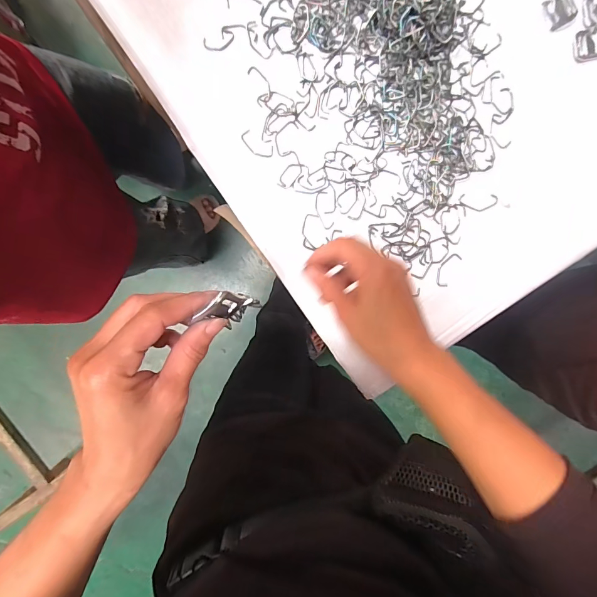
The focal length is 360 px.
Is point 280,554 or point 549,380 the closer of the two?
point 280,554

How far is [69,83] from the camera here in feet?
1.580

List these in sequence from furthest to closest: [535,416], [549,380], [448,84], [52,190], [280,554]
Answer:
[535,416] → [549,380] → [448,84] → [52,190] → [280,554]

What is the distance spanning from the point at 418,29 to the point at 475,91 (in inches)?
3.54

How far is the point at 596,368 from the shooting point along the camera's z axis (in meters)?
0.419

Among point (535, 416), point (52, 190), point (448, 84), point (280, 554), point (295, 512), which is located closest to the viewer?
point (280, 554)

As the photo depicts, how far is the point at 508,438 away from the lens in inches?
9.36

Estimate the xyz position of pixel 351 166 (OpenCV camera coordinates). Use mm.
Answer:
(58, -145, 394)

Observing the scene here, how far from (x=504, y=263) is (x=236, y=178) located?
0.316 metres

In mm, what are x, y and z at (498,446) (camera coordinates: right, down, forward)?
(131, 97, 236)

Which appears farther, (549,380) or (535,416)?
(535,416)

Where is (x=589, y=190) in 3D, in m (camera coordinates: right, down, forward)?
(0.332, -0.123, 0.410)

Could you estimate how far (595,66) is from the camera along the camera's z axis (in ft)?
1.295

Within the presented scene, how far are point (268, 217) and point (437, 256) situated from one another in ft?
0.644

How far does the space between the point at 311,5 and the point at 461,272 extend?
326mm

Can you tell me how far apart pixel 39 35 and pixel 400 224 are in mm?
1366

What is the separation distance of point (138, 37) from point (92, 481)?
15.91 inches

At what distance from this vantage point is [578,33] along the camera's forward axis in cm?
38.7

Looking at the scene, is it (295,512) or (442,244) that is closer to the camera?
(295,512)

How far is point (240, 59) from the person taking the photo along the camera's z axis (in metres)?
0.377

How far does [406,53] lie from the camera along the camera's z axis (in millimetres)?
376

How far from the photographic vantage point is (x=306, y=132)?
38.9cm

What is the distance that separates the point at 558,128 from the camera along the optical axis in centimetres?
40.4
